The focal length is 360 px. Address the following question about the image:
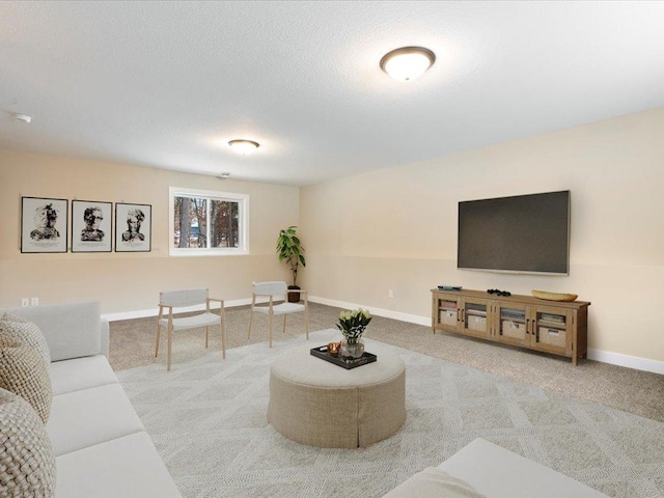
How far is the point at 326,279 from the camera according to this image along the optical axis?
736 centimetres

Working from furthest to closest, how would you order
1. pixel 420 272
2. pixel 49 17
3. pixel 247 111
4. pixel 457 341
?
pixel 420 272 > pixel 457 341 > pixel 247 111 > pixel 49 17

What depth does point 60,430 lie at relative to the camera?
1.53 metres

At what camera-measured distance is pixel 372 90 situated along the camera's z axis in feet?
10.0

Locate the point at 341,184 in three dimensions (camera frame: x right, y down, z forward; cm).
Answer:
(19, -128, 701)

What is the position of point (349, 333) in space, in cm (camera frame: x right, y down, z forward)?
(12, 58, 244)

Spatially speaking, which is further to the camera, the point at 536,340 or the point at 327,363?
the point at 536,340

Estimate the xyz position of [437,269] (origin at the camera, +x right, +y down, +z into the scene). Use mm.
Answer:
(1573, 302, 5324)

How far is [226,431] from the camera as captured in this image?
7.59 ft

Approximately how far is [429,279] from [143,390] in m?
3.99

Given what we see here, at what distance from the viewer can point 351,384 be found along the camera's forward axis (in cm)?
211

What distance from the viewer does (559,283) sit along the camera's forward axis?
4078 mm

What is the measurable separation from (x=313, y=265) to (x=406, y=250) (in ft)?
8.05

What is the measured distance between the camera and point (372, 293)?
250 inches

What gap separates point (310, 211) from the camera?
7.80 m

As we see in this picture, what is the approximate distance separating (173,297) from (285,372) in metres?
2.00

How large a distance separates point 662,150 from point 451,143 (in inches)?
80.8

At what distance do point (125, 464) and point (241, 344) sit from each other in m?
2.99

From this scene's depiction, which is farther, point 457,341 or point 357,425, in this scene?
point 457,341

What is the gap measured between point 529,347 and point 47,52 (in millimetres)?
5005

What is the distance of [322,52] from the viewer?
96.6 inches

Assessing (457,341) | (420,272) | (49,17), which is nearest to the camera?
(49,17)

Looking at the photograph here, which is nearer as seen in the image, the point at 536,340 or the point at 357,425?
the point at 357,425
